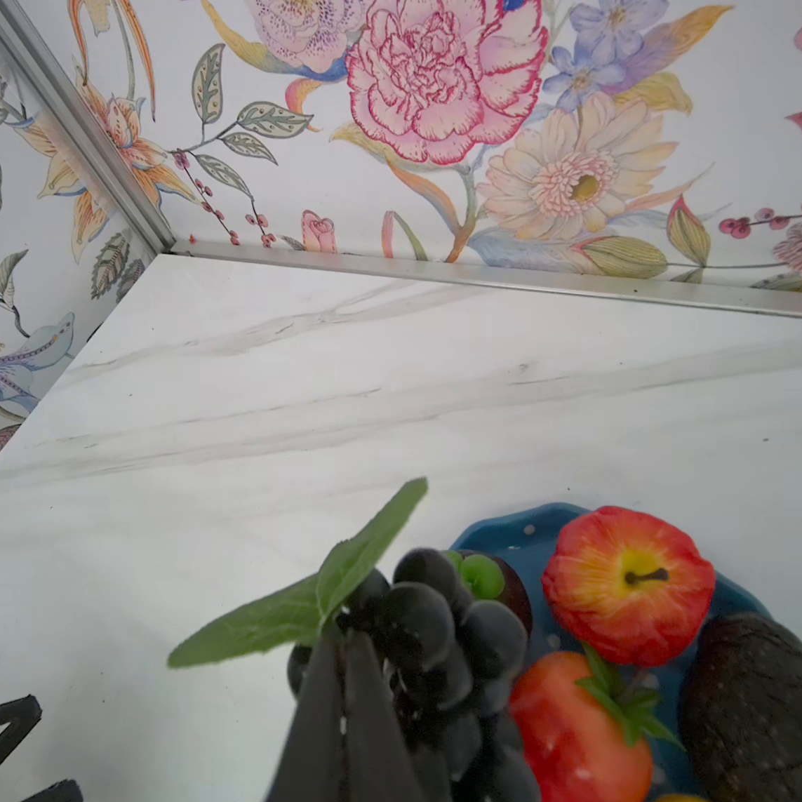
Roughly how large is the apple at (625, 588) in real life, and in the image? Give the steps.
Real size ≈ 6.3 cm
Opposite edges: (596, 649), (659, 519)
Apparent size = sqrt((659 - 596)^2 + (649 - 519)^2) = 144 px
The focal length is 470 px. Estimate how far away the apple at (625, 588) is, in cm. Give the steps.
Distance from the camera = focal length * real size / apparent size = 470 * 6.3 / 144 = 20.6 cm
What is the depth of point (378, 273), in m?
0.502
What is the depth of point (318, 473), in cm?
38.1
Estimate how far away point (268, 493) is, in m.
0.386
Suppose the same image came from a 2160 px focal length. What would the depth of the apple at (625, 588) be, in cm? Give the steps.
Distance from the camera = focal length * real size / apparent size = 2160 * 6.3 / 144 = 94.5 cm
